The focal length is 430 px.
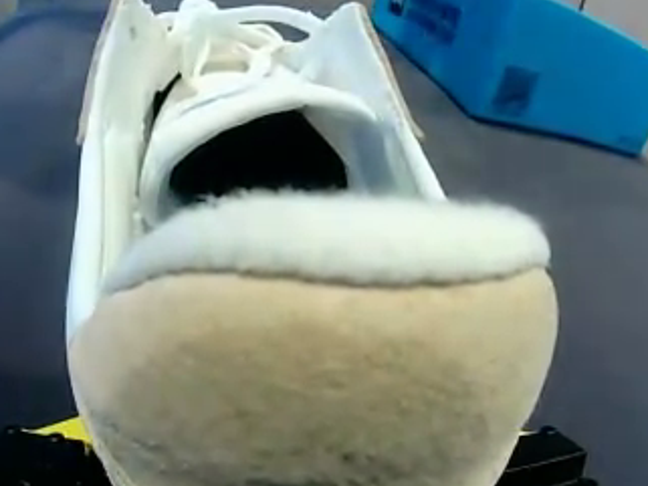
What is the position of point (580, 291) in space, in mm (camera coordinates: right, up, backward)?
(155, -28, -222)

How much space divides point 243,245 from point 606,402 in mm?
206

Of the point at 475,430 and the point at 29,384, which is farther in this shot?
the point at 29,384

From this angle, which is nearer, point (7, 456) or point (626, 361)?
point (7, 456)

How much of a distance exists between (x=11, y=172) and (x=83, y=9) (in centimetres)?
53.1

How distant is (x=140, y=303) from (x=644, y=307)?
11.81 inches

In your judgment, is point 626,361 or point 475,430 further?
point 626,361

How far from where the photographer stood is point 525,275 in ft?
0.17

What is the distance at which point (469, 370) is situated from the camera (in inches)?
1.88

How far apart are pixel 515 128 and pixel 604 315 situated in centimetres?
24.6

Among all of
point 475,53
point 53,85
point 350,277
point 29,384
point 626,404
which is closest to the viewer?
point 350,277

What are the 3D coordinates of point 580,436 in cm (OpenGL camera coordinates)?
(11.5, -8.3, -14.9)

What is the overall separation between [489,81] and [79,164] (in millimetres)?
351

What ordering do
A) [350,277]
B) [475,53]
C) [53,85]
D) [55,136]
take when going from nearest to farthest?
[350,277], [55,136], [53,85], [475,53]

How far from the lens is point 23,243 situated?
0.17m

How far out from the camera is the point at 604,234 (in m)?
0.28

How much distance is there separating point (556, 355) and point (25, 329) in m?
0.24

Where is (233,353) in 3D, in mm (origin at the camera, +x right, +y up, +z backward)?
(-10, -12, -43)

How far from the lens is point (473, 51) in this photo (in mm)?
371

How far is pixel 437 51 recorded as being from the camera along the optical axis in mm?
438

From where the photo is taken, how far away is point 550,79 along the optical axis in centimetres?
36.2

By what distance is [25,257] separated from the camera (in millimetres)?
164

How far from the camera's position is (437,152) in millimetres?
313
